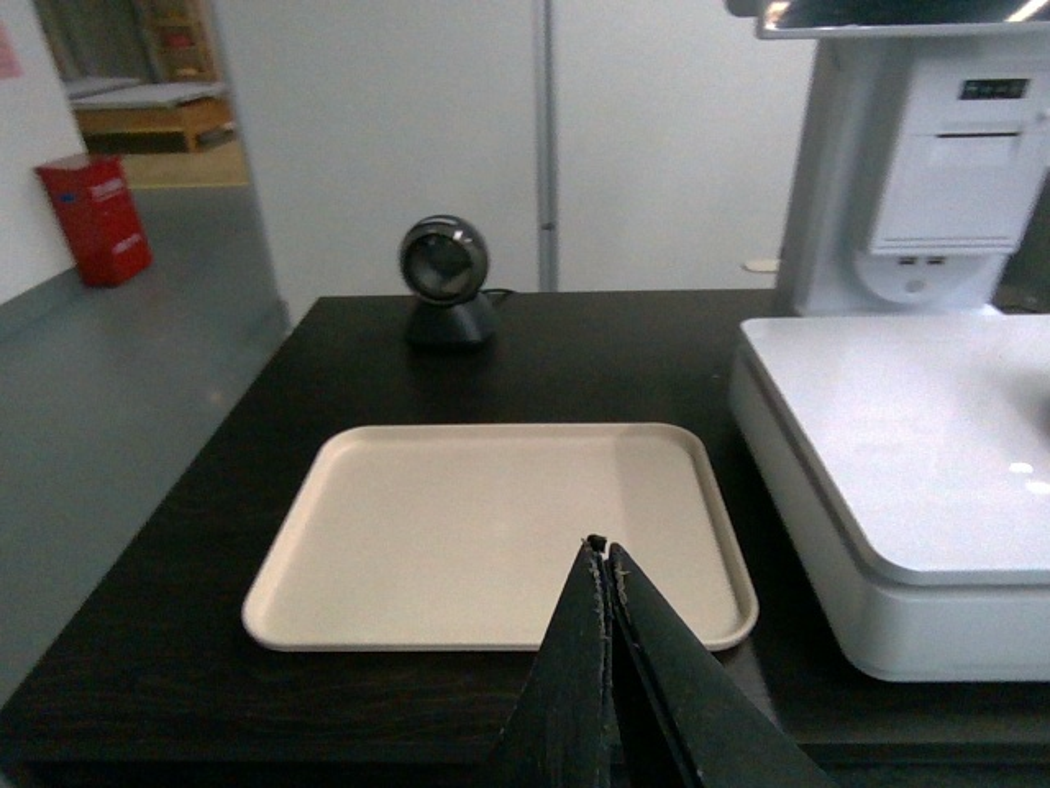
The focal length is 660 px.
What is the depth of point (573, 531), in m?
0.45
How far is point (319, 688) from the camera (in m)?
0.36
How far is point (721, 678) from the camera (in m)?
0.07
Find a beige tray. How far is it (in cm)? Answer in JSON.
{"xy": [429, 537], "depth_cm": 45.1}
